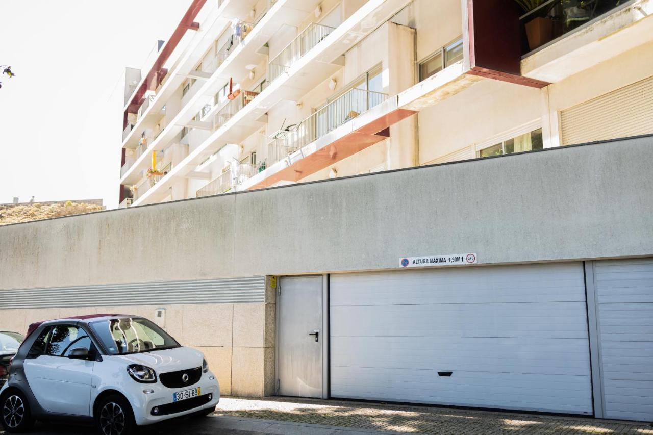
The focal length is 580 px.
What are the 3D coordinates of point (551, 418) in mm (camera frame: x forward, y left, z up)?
(8914, -3474, -3107)

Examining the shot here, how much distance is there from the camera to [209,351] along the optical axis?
12383 mm

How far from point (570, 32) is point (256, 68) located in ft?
56.4

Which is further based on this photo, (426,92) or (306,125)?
(306,125)

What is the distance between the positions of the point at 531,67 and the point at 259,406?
856 cm

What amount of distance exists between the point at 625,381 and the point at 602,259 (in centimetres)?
186

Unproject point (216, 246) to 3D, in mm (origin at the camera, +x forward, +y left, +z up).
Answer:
(12734, 2428, -642)

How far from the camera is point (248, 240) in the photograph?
40.5ft

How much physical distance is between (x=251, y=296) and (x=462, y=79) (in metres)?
6.53

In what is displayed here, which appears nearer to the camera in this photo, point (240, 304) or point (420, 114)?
point (240, 304)

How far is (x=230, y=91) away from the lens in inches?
1051

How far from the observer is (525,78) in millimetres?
12078

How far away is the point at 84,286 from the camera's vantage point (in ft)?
48.0

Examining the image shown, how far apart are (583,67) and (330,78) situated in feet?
32.5

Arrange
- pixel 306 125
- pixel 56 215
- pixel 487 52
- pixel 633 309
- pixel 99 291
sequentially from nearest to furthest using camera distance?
pixel 633 309 < pixel 487 52 < pixel 99 291 < pixel 306 125 < pixel 56 215

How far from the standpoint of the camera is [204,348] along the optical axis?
40.8 feet

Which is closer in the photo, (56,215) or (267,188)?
(267,188)

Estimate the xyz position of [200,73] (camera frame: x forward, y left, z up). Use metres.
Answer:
(32.22, 7.05, 8.04)

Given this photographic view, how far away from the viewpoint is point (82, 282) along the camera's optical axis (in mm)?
14672

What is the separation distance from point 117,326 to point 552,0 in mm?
10054

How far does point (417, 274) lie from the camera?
10.7 meters

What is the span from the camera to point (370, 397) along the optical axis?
428 inches

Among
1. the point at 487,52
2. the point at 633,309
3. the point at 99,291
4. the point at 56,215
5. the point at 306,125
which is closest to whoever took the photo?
the point at 633,309
